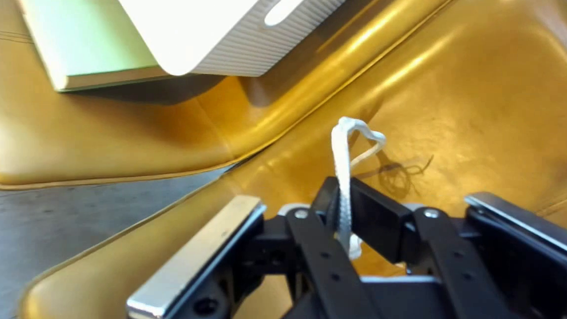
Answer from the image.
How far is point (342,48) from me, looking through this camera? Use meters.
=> Approximately 0.422 m.
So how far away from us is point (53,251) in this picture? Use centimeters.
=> Approximately 49.6 cm.
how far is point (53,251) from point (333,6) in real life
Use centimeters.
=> Approximately 48.4 cm.
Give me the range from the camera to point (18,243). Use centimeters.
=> Approximately 46.7 cm.
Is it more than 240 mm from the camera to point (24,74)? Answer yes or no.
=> Yes.
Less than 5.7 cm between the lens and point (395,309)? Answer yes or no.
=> No.
